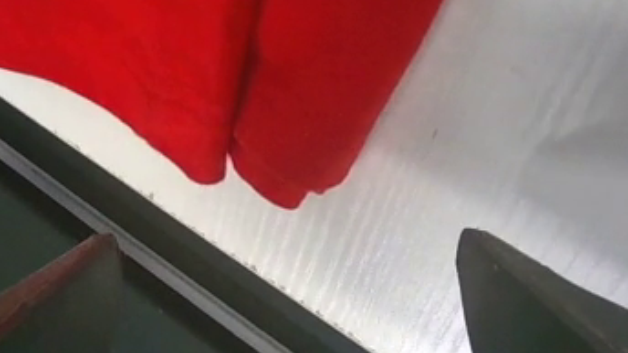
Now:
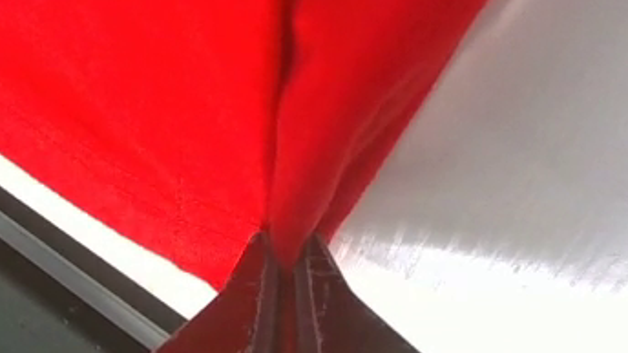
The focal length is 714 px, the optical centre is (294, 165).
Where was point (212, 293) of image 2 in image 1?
[196, 192]
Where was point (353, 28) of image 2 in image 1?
out of view
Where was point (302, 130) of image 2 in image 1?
[266, 25]
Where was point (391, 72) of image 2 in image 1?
out of view
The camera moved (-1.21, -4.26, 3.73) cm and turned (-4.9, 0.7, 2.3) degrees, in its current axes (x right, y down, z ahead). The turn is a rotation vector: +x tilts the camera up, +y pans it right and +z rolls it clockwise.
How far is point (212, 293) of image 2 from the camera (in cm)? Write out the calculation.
Same point in image 1: (196, 192)
Lens distortion: small
With the camera's turn undone = (196, 192) rotated by (4.9, -0.7, -2.3) degrees = (187, 135)
Parallax in y = 135 - 293 = -158 px
Pixels from centre = 135 - 165 = -30 px
Depth = (focal length * move down - pixels from centre * move ahead) / parallax = (714 * (-4.26) - (-30) * 3.73) / (-158) = (-3041.64 - (-111.9)) / (-158) = -2929.74 / (-158) = 18.5 cm
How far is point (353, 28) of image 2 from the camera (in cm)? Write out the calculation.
Same point in image 1: out of view, so can't triangulate
Depth: about 12.3 cm
